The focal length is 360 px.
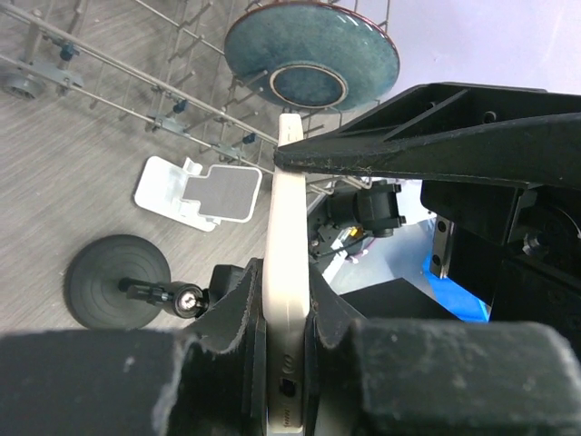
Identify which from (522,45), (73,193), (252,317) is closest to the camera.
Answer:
(252,317)

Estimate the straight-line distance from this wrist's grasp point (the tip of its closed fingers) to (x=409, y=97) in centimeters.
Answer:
9.2

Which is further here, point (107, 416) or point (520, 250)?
point (520, 250)

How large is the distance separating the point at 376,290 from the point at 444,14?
2.112 ft

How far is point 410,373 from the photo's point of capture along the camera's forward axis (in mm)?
31

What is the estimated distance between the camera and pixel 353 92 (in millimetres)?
429

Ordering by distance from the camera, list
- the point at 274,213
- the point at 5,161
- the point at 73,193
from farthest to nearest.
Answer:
1. the point at 73,193
2. the point at 5,161
3. the point at 274,213

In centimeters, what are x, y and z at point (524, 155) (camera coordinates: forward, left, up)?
(10.4, -6.9, 1.9)

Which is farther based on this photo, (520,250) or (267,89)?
(267,89)

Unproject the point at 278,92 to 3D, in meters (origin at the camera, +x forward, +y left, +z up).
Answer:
(0.450, 0.017, 0.161)

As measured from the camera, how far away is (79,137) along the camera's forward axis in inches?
15.26

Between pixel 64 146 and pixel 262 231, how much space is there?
0.278 meters

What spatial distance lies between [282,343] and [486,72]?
0.742 m

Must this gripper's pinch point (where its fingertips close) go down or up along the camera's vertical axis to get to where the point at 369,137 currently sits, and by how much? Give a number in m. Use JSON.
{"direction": "up", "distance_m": 0.050}

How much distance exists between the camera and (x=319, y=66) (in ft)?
1.272

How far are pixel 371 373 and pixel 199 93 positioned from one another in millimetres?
510

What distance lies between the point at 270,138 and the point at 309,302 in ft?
0.937

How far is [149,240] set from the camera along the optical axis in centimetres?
43.1

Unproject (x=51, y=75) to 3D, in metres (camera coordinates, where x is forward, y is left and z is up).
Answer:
(0.305, 0.208, 0.124)

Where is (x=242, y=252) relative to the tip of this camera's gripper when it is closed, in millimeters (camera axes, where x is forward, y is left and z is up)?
(370, 67, -29)

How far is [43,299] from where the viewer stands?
14.03 inches

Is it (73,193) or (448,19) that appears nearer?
(73,193)

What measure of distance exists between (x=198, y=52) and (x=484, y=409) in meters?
0.544

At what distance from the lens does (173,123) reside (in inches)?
14.76

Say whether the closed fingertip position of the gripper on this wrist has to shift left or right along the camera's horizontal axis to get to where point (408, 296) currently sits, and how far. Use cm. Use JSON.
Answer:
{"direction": "right", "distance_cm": 6.3}

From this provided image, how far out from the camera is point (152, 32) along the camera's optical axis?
45.1cm

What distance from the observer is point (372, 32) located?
354 millimetres
